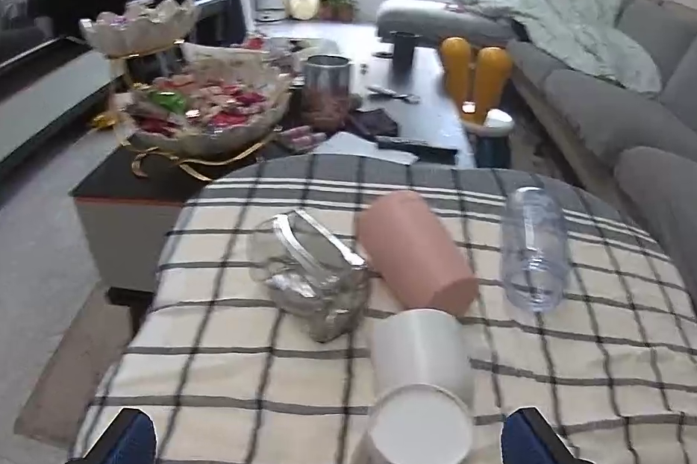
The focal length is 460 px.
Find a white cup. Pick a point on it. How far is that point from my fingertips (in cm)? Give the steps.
Where the fingertips would meet: at (328, 406), depth ≈ 13.1 cm
White cup: at (414, 345), depth ≈ 29.0 cm
Ahead = object depth - fingertip depth = 29.0 - 13.1 = 15.9 cm
Right of the fingertips ≈ 5.5 cm
Down from the fingertips ≈ 0.2 cm
Total distance = √(ahead² + right² + down²) = √(15.9² + 5.5² + 0.2²) = 16.8 cm
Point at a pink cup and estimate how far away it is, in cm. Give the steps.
Pixel: (406, 243)
Opposite edges: (375, 200), (458, 315)
Apparent size = √((458 - 375)² + (315 - 200)²) = 142 px
Real size ≈ 12.1 cm
Depth = focal length × real size / apparent size = 460 × 12.1 / 142 = 39.2 cm
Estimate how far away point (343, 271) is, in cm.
33.4
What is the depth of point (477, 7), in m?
2.303
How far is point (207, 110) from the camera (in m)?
0.711
